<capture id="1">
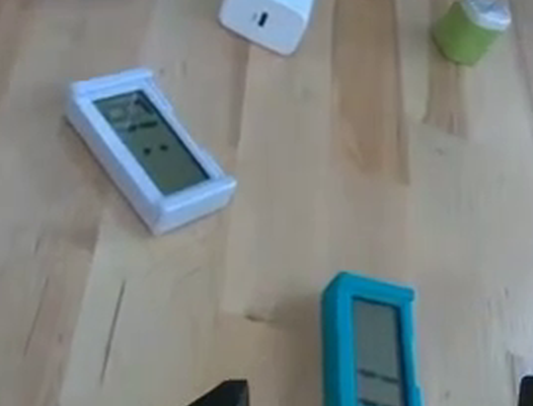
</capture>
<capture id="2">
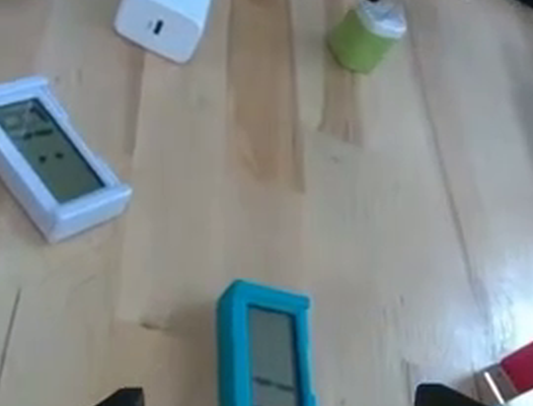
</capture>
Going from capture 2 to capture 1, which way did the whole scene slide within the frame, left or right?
Right.
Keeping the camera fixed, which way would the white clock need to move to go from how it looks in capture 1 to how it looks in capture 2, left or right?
Left.
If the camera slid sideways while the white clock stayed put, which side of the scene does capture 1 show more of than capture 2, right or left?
Left.
